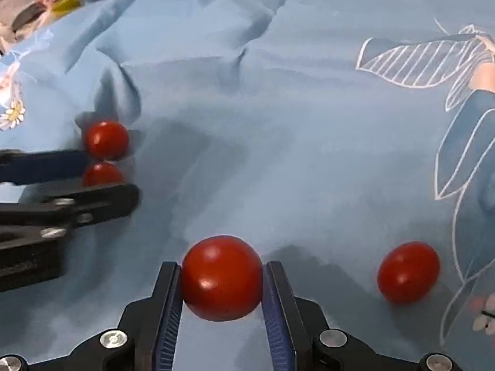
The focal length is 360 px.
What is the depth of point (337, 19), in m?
0.28
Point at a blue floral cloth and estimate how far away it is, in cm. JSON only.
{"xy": [332, 84], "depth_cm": 22.2}
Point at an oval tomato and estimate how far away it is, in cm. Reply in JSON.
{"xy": [222, 272], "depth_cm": 11.0}
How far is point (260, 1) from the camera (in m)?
0.31
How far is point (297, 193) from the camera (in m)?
0.20
